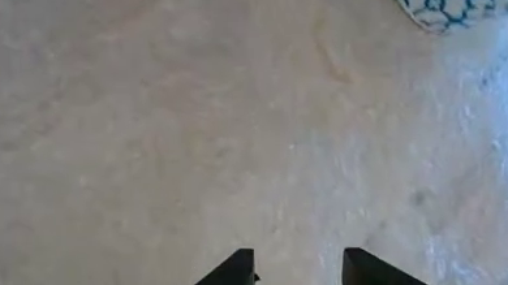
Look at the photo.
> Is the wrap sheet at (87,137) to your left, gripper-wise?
yes
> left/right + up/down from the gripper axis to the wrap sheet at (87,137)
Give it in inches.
Go 2.6 in to the left and 0.9 in up.
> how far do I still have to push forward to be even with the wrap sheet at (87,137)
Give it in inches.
Looks like 1.9 in.
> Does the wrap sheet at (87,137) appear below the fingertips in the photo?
No.
